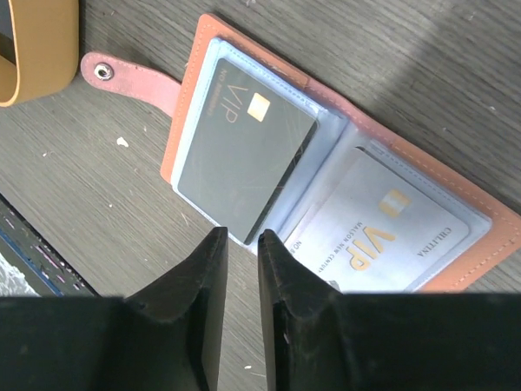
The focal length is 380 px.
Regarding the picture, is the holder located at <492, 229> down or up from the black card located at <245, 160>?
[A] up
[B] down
B

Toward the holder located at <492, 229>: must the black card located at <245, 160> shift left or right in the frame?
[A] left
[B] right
B

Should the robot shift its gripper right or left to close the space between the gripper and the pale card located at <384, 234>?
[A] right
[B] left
A

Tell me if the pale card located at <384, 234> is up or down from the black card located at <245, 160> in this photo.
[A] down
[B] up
A

